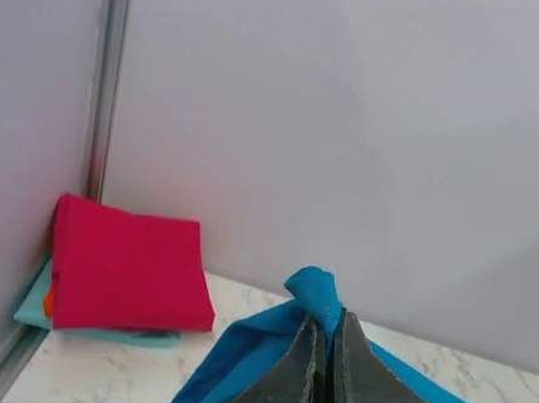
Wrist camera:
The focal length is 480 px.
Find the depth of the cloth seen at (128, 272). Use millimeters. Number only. 733
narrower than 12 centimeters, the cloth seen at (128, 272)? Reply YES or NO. NO
